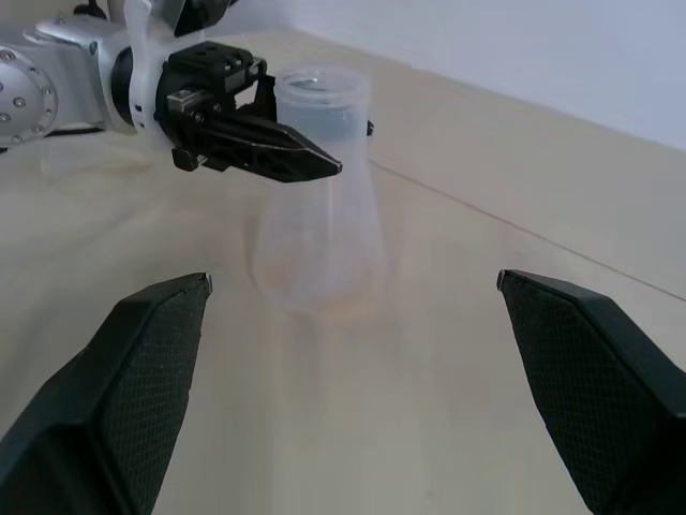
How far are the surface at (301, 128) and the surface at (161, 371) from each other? 17.6 centimetres
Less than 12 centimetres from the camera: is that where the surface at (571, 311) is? yep
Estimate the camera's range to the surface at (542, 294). 8.3 centimetres
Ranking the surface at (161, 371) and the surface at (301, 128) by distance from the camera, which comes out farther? the surface at (301, 128)
